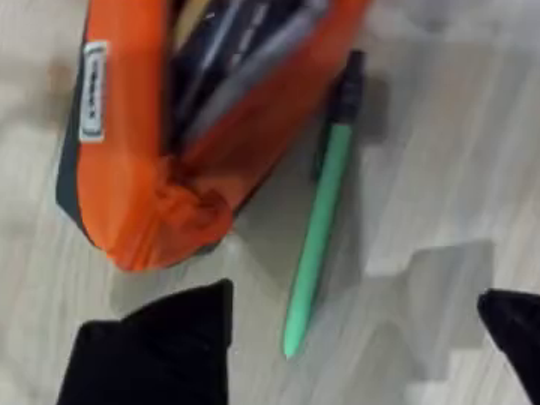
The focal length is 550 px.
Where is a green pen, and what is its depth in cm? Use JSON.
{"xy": [347, 96], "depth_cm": 25.1}
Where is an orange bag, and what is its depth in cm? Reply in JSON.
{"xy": [153, 189], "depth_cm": 17.5}
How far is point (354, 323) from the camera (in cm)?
27.7
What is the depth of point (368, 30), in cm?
25.7
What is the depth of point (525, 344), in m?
0.17
